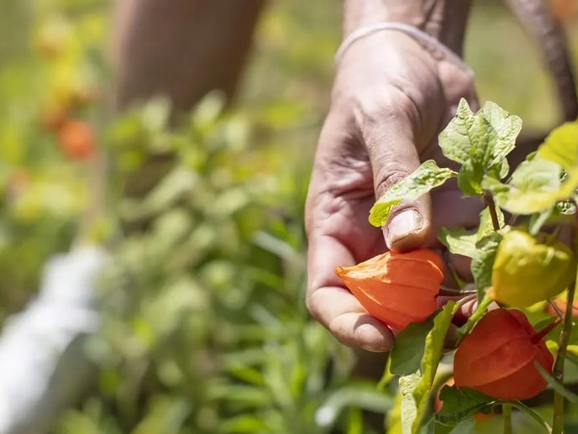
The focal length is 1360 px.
**Question:** Check whether the distance from the camera to the orange lantern-shaped fruit located at <397, 285> exceeds 31 cm.
**Answer:** yes

**Question:** what depth is the plant stem located at <563, 358> at
Use centimeters.
**Answer:** around 61.1 cm

**Question:** Depth estimate for the green leaf located at <423, 377>, please. Use centimeters.
**Answer:** around 58.8 cm

